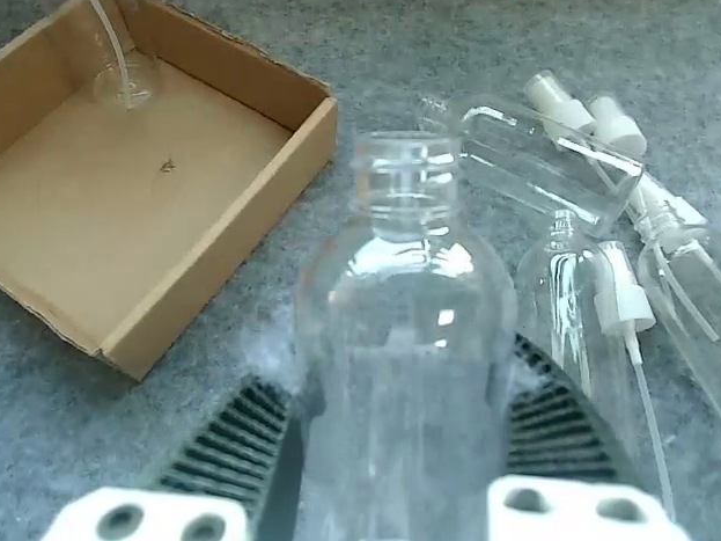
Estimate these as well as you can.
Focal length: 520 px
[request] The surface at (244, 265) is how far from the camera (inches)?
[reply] Somewhere near 9.9 inches.
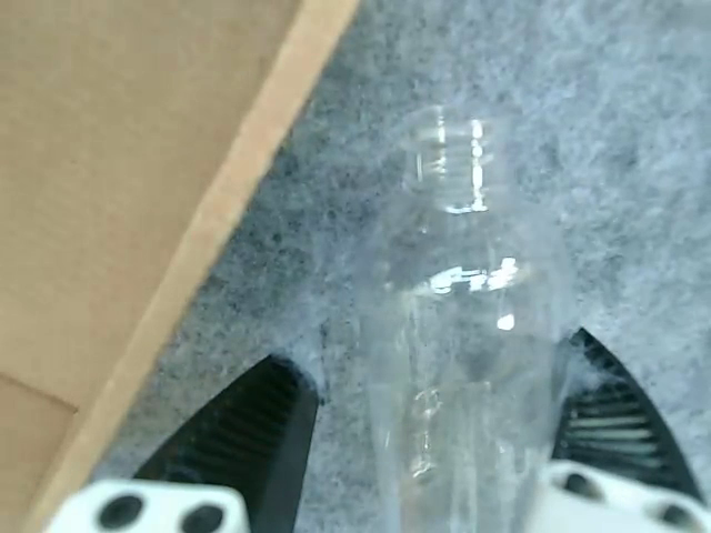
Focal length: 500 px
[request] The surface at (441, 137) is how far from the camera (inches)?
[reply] Somewhere near 4.2 inches.
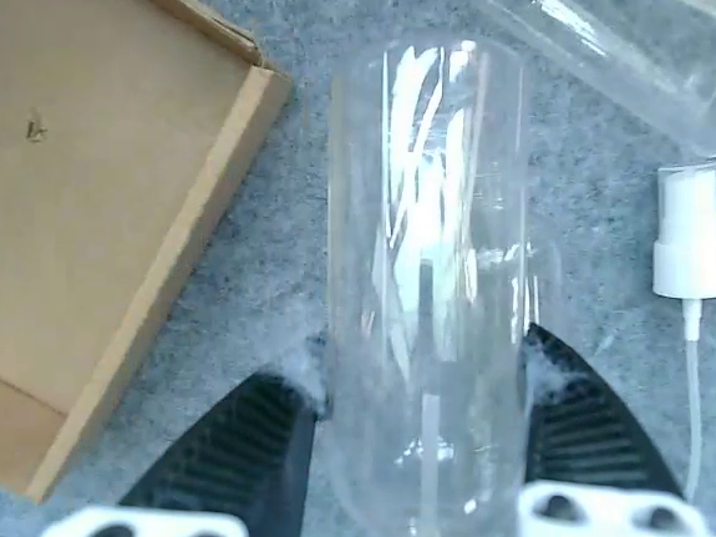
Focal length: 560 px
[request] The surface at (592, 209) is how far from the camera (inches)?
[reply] Somewhere near 7.2 inches.
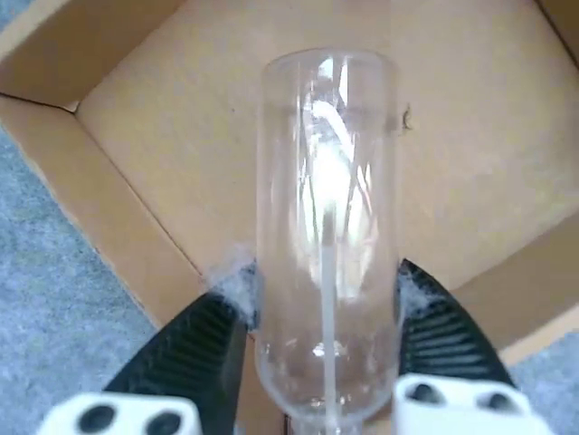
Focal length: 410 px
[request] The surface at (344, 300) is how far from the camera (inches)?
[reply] Somewhere near 4.4 inches.
